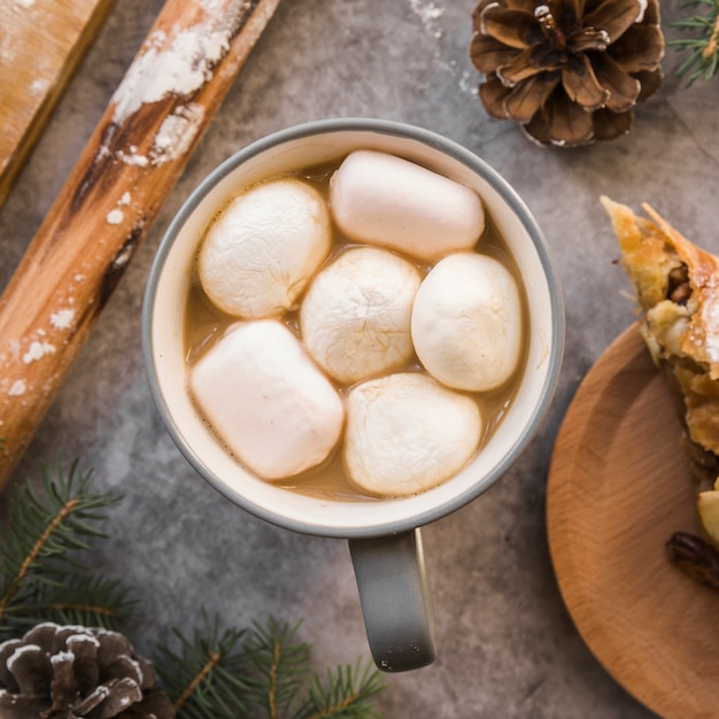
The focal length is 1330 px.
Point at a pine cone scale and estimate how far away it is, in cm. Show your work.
Position in the image: (527, 66)
Opposite edges: (497, 76), (555, 55)
Apparent span = sqrt((555 - 497)^2 + (76 - 55)^2) = 62 px
Physical span: about 1.5 cm
Distance = focal length * physical span / apparent span = 1330 * 1.5 / 62 = 32.2 cm
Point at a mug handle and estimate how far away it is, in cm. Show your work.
Position in the image: (395, 600)
Opposite edges: (384, 536), (408, 670)
Apparent span = sqrt((408 - 384)^2 + (670 - 536)^2) = 136 px
Physical span: about 2.8 cm
Distance = focal length * physical span / apparent span = 1330 * 2.8 / 136 = 27.4 cm
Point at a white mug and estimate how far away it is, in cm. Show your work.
Position in the image: (358, 518)
Opposite edges: (317, 123), (404, 670)
Apparent span = sqrt((404 - 317)^2 + (670 - 123)^2) = 554 px
Physical span: about 11.9 cm
Distance = focal length * physical span / apparent span = 1330 * 11.9 / 554 = 28.6 cm
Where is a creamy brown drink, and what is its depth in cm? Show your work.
Position in the image: (354, 330)
Opposite edges: (306, 492), (402, 161)
Apparent span = sqrt((402 - 306)^2 + (492 - 161)^2) = 345 px
Physical span: about 7.6 cm
Distance = focal length * physical span / apparent span = 1330 * 7.6 / 345 = 29.3 cm
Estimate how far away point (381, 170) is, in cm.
29.0
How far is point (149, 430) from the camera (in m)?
0.362
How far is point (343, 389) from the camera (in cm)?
30.2
